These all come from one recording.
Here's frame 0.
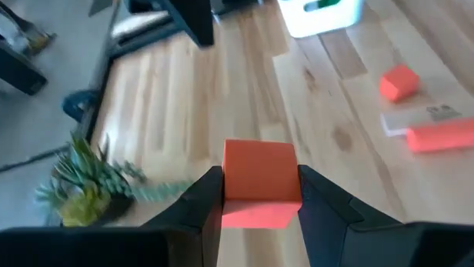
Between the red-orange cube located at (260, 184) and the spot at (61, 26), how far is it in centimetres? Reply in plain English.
494.3 cm or so.
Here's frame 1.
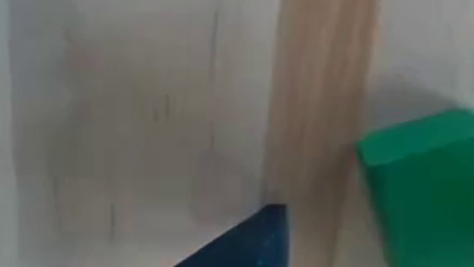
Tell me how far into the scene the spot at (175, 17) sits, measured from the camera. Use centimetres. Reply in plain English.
Roughly 10.8 cm.
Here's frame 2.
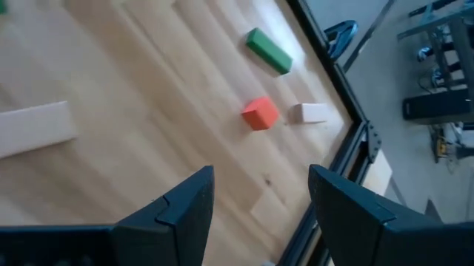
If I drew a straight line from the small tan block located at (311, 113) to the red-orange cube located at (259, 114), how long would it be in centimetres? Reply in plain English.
About 13.1 cm, straight-line.
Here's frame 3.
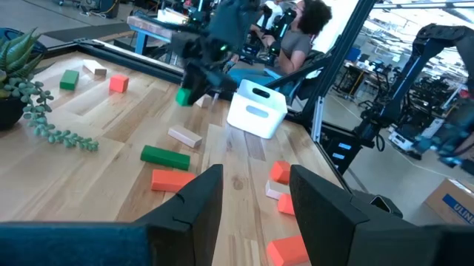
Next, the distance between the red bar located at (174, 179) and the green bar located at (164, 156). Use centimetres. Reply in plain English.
I'd say 5.8 cm.
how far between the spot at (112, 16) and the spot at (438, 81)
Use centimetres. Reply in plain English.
588.3 cm or so.
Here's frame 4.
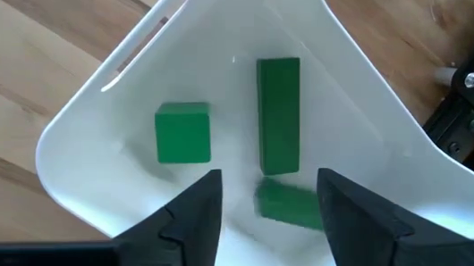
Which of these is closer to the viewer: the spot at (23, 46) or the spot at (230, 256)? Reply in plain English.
The spot at (23, 46) is closer.
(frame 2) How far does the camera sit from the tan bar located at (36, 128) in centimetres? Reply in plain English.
I'd estimate 18.2 cm.
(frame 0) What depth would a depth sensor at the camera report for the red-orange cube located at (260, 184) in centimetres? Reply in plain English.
Looks like 9.3 cm.
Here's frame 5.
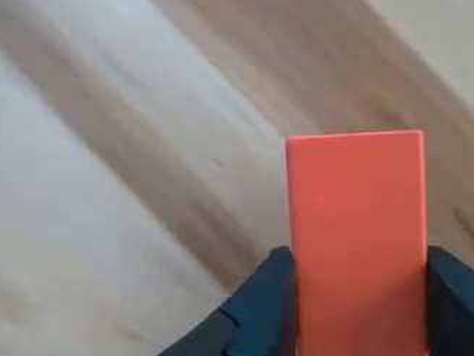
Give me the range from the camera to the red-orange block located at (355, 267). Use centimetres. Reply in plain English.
Around 10.1 cm.
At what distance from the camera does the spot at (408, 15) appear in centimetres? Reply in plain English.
Somewhere near 13.0 cm.
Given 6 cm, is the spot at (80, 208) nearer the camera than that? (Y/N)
N
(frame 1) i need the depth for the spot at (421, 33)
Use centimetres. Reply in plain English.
Roughly 10.8 cm.
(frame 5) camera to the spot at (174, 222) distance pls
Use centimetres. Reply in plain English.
About 14.6 cm.
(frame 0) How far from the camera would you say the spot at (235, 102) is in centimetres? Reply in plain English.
The depth is 44.0 cm.
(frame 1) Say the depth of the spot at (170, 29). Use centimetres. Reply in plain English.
Around 10.8 cm.
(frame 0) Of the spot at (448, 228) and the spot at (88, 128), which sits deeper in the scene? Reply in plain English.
I think the spot at (88, 128).
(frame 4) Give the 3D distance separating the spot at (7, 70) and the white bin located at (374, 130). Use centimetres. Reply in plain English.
Around 24.9 cm, point to point.
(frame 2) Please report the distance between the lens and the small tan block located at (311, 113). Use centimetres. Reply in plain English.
About 39.0 cm.
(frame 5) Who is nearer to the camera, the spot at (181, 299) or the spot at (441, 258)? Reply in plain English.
The nearer one is the spot at (441, 258).
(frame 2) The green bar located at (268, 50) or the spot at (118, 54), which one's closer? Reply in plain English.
The closer one is the spot at (118, 54).
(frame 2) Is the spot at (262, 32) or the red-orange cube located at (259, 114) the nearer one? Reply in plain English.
Closer: the red-orange cube located at (259, 114)
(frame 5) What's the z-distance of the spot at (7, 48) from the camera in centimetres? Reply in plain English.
Its depth is about 15.5 cm.
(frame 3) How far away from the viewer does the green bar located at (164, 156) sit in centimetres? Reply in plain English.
Roughly 37.9 cm from the viewpoint.
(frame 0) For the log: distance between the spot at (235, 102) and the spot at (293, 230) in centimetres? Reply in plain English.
Just about 23.3 cm.
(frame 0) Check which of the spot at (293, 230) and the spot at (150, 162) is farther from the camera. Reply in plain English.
Farther: the spot at (150, 162)
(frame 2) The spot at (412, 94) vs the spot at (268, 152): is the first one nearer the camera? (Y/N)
N
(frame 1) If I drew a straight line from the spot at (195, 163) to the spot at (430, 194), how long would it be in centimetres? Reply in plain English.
About 4.8 cm apart.
